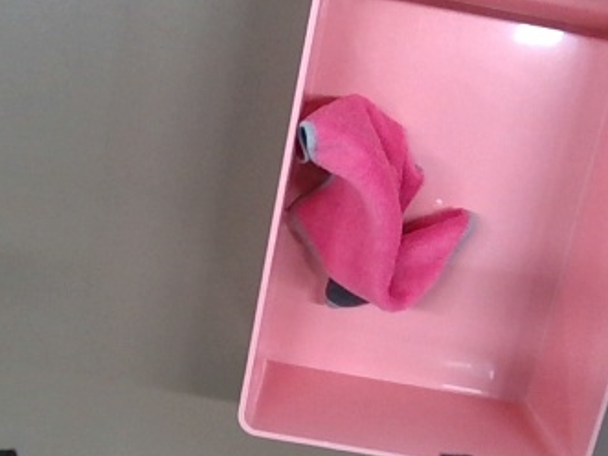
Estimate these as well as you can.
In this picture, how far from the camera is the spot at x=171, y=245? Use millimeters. about 552mm
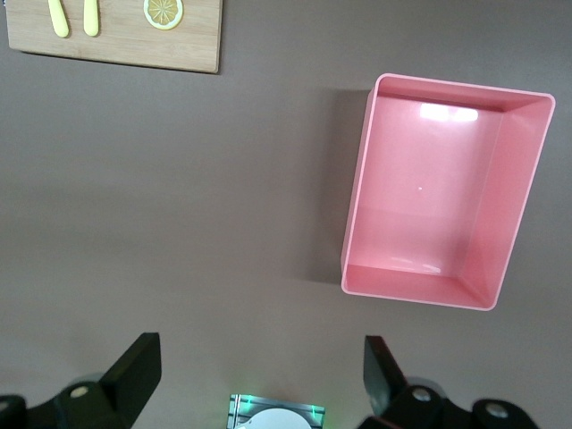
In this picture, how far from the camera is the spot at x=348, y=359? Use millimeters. about 671mm
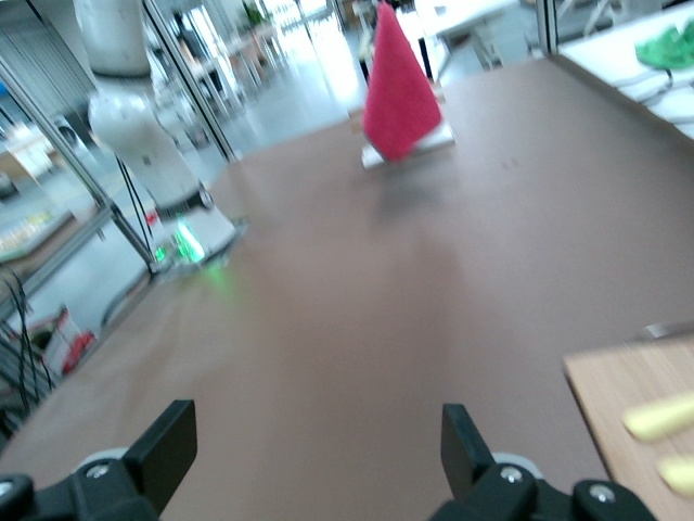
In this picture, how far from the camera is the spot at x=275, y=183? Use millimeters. about 1247mm
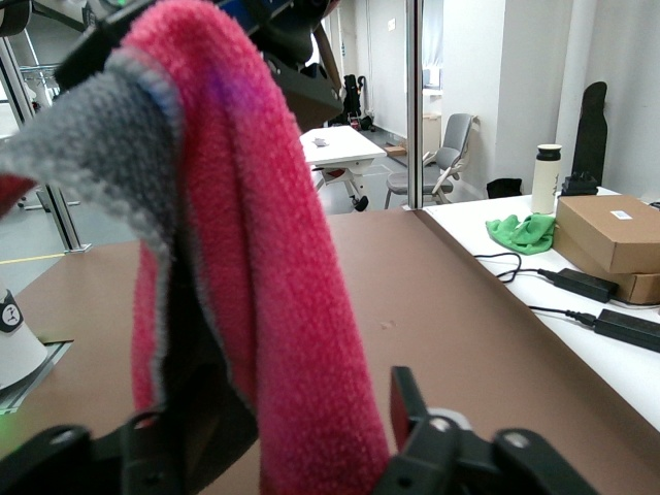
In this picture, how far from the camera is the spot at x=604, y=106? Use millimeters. about 2362mm
